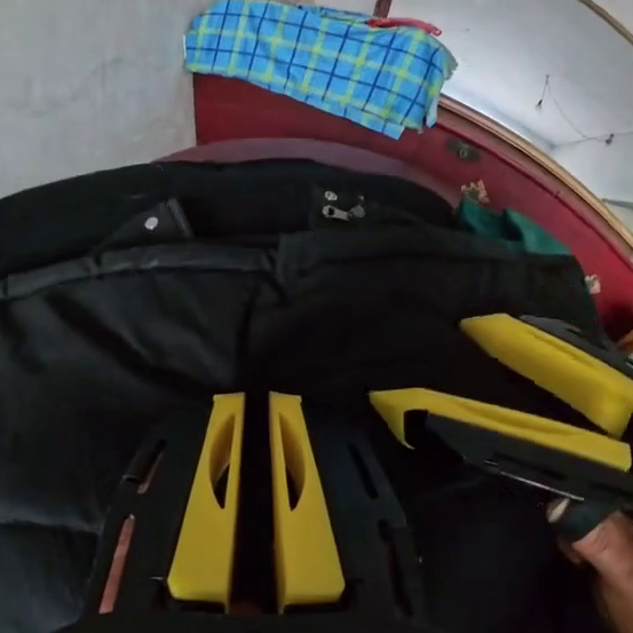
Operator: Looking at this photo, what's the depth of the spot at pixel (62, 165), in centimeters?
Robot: It's roughly 85.9 centimeters from the lens.
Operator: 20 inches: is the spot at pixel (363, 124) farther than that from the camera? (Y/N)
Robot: Y
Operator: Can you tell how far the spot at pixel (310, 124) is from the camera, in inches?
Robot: I'd say 52.9 inches.
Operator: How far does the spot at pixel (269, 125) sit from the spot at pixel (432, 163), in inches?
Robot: I get 28.1 inches.
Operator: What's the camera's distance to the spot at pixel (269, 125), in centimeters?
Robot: 139.0 centimeters or so.
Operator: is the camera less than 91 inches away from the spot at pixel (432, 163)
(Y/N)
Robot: Y
